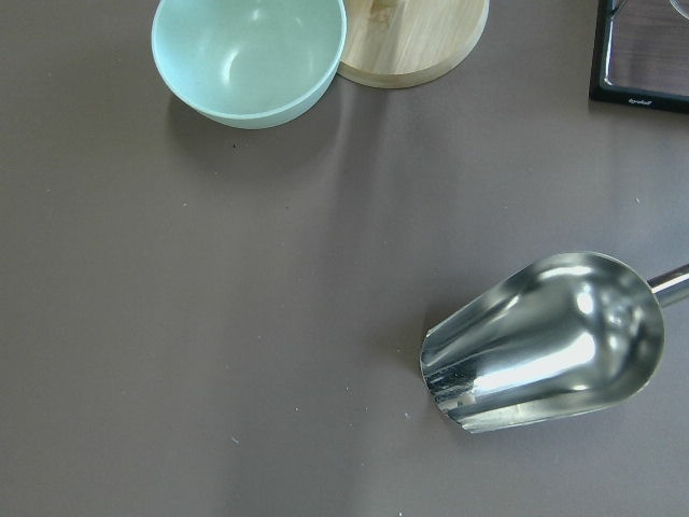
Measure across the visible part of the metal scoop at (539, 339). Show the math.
Physical span ~ 14.9 cm
Edges: (421, 362), (661, 316)
Span in the image = sqrt((661 - 421)**2 + (362 - 316)**2) = 244 px
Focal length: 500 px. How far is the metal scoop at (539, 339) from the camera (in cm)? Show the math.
Distance from the camera = focal length * physical span / span in the image = 500 * 14.9 / 244 = 30.5 cm
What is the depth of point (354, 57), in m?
0.38
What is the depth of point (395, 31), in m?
0.39
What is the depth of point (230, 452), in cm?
34.1
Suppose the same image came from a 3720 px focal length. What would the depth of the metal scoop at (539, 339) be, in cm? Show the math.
Distance from the camera = focal length * physical span / span in the image = 3720 * 14.9 / 244 = 227.2 cm
